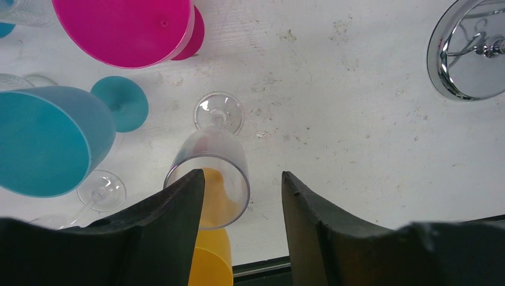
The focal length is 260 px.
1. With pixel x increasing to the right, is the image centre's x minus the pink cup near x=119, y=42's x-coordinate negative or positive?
Positive
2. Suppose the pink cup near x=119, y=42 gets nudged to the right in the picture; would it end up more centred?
Yes
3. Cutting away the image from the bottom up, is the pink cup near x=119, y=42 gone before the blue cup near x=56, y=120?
No
